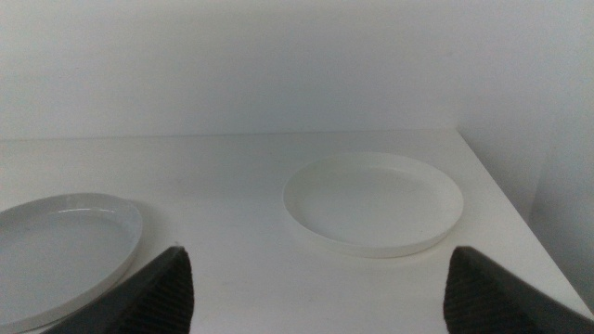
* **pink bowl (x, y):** no pink bowl in this image
